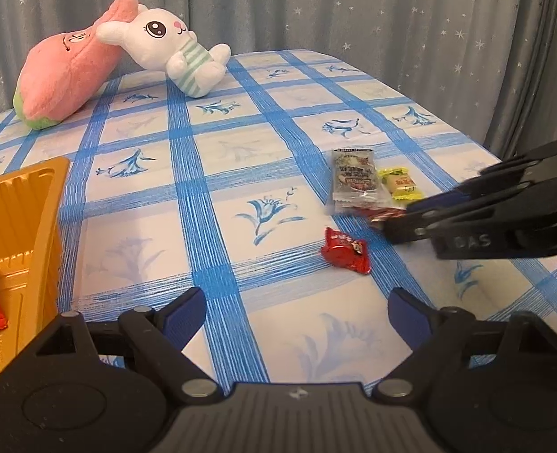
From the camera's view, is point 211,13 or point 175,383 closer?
point 175,383

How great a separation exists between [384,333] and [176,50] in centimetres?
41.6

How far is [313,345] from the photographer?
0.18m

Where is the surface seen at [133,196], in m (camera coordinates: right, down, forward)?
(-0.134, -0.027, 0.286)

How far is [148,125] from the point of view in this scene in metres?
0.39

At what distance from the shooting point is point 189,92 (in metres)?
0.43

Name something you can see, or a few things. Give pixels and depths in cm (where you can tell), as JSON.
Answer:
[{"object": "white bunny plush", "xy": [172, 46], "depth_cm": 38.5}, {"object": "orange basket", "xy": [6, 214]}, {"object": "yellow candy", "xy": [399, 184], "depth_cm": 28.3}, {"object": "small red candy", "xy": [346, 251], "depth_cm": 22.5}, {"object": "clear dark packet", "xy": [354, 179]}, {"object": "pink plush", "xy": [65, 82], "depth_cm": 35.7}]

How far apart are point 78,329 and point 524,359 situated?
0.384ft

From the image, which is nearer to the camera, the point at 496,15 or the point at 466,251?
the point at 466,251

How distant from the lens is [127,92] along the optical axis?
49.5 centimetres

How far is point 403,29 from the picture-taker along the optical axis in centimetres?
79.2

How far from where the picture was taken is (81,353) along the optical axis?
0.07 m

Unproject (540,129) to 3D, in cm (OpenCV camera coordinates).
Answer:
(96.4, -34.9, 91.6)

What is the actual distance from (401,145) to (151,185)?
0.881 feet

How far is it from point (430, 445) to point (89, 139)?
45.0 cm

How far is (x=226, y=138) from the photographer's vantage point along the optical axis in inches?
14.09

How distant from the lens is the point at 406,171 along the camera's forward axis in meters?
0.30

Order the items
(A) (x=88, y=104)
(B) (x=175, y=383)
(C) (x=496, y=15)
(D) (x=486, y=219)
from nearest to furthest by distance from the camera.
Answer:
(B) (x=175, y=383), (D) (x=486, y=219), (A) (x=88, y=104), (C) (x=496, y=15)
